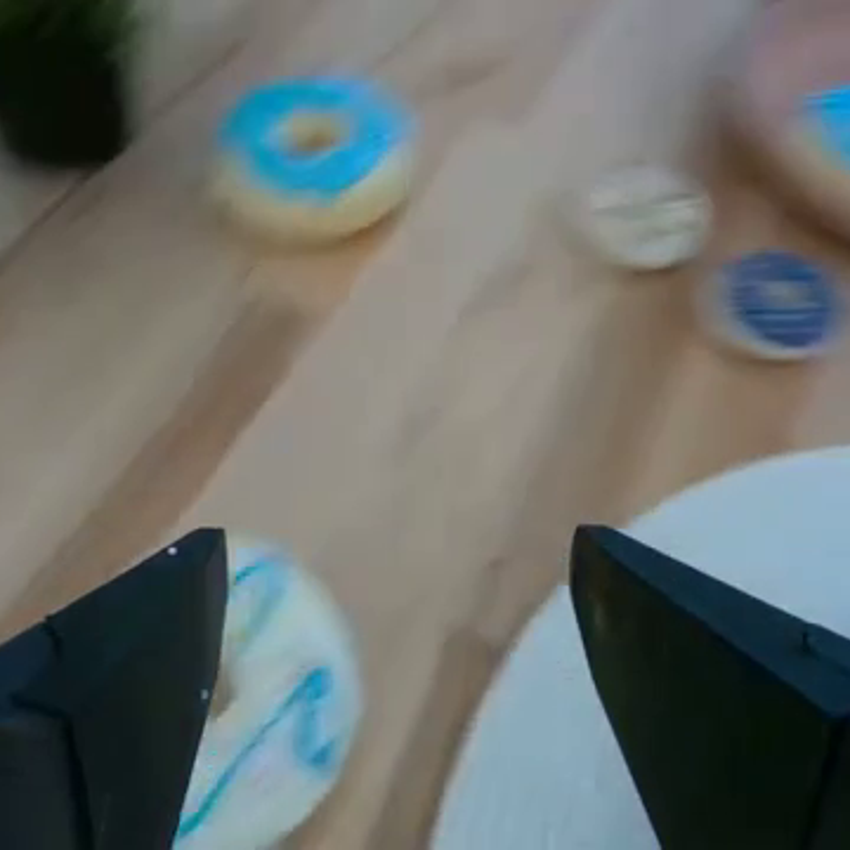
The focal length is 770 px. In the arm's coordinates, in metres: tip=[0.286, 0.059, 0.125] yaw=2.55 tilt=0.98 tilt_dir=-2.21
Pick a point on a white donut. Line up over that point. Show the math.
White donut: at (272, 695)
Where the gripper would land: (347, 750)
Offset right in the image ~ -0.019 m
Offset up in the image ~ 0.010 m
Image right, in the arm's axes = (cos(yaw), sin(yaw)) = (cos(2.55), sin(2.55)) = (-0.830, 0.558)
Image up, in the arm's axes = (-sin(yaw), cos(yaw)) = (-0.558, -0.830)
Move = offset right * image right + offset up * image up = -0.019 * (-0.830, 0.558) + 0.010 * (-0.558, -0.830) = (0.010, -0.019) m
Target = tip + move = (0.286, 0.059) + (0.010, -0.019) = (0.296, 0.040) m
Distance to move = sqrt(0.010**2 + (-0.019)**2) = 0.021 m
Lined up before the move (within 0.02 m)? 0.021 >= 0.02, so no
